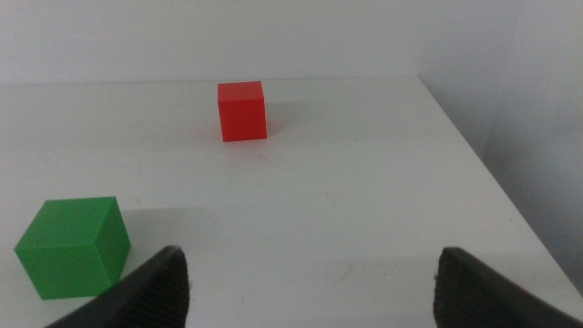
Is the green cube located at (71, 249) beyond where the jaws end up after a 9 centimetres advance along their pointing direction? yes
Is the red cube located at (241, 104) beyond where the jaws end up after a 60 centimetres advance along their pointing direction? no
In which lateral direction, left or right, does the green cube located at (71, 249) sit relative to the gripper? left
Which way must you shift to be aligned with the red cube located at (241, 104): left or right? left
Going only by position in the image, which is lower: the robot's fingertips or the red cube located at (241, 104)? the robot's fingertips
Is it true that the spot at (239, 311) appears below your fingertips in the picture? yes
